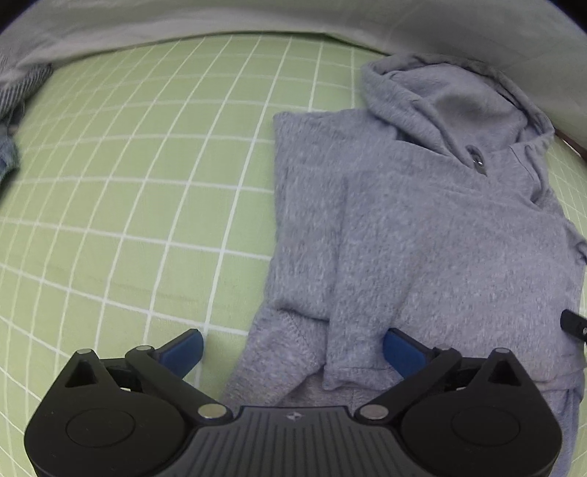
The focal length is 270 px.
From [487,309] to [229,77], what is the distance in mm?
297

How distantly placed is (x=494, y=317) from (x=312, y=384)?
0.136 metres

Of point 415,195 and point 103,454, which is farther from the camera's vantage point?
point 415,195

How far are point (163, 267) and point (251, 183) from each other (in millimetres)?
80

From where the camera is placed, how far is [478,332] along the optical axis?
0.495ft

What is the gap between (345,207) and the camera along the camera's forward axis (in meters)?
0.167

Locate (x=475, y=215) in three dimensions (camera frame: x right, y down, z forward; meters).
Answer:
(0.135, -0.038, 0.170)

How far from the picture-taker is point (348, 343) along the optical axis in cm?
14.0

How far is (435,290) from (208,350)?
0.141 meters

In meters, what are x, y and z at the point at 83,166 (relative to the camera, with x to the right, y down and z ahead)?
(-0.187, -0.090, 0.180)

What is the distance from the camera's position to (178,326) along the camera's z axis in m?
0.149

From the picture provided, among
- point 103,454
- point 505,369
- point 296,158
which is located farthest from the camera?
point 296,158

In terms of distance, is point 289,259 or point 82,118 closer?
point 289,259

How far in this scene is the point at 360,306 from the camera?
0.472 ft

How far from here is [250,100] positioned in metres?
0.206

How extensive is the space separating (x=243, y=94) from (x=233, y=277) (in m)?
0.168

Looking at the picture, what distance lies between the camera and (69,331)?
0.141m

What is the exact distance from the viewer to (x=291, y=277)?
0.495 feet

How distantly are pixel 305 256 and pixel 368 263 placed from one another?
0.119ft

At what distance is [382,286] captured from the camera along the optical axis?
0.147 m

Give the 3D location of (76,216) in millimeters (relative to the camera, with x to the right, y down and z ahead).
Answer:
(-173, -40, 165)

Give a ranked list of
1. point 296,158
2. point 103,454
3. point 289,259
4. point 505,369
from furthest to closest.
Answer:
point 296,158
point 289,259
point 505,369
point 103,454

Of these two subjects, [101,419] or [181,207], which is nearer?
[101,419]
